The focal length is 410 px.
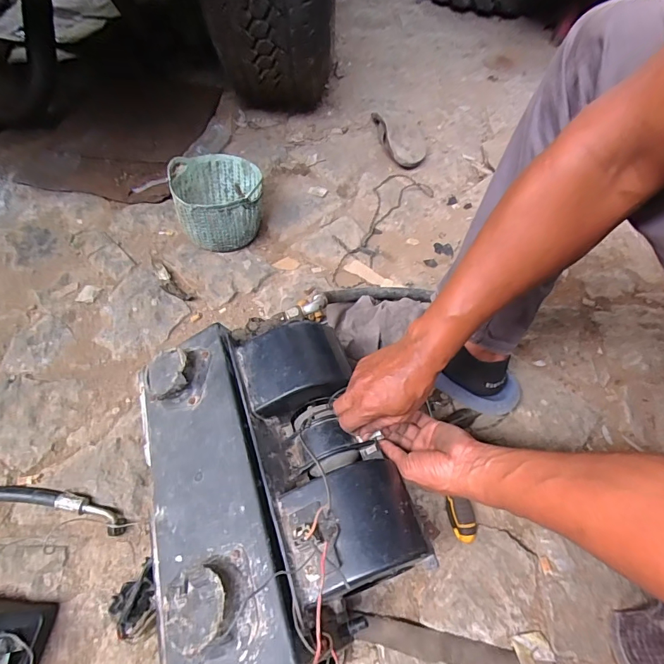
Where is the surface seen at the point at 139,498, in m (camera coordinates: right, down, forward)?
(-0.265, 0.229, 0.563)

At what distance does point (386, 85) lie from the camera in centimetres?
129.3

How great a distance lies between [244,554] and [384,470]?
166 millimetres

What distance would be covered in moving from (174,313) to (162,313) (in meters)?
0.020

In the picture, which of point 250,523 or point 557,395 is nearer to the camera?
point 250,523

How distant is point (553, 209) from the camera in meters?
0.341

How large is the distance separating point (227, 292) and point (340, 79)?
35.97 inches

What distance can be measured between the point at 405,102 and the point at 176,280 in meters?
0.922

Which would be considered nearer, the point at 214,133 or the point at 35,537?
the point at 35,537

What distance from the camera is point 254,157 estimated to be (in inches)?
40.91

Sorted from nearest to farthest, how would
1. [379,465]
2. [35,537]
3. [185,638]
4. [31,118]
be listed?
[185,638], [379,465], [35,537], [31,118]

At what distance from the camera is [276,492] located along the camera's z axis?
437 millimetres

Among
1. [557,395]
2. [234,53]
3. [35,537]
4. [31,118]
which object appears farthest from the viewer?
[31,118]

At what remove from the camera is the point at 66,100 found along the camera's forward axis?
1059 mm

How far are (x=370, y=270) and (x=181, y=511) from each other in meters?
0.575

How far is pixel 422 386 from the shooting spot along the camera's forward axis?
1.435 ft

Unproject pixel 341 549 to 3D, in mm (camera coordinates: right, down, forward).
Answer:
(9, 206, 389)

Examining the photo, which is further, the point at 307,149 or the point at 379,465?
the point at 307,149

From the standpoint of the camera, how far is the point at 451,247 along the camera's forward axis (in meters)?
0.921

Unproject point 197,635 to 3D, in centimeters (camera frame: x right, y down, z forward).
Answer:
(-11.3, 25.6, 34.6)

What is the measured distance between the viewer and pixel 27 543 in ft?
1.735

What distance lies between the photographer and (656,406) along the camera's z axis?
70.6cm

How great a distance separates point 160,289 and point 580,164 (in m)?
0.682
